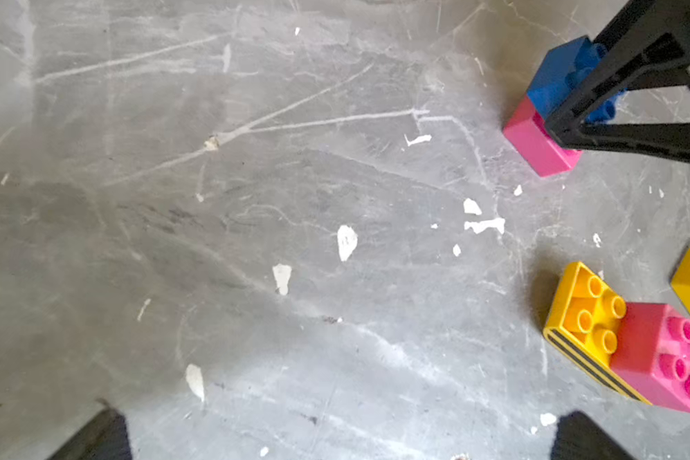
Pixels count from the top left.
Which border of the image, left or right, is nearer to the pink brick at (545, 154)?
Answer:
Right
If you had to nudge the pink brick at (545, 154) out of the gripper's reach, which direction, right or left, in the camera frame would you nudge it?
Answer:
Right
Turning the picture 90 degrees anticlockwise into portrait, which half would hold the blue lego brick at (567, 64), the top or bottom?
Answer:
Top
If the image is read out row by row starting from the top, is the pink brick at (545, 154) reached before the blue lego brick at (567, 64)?
Answer:
No
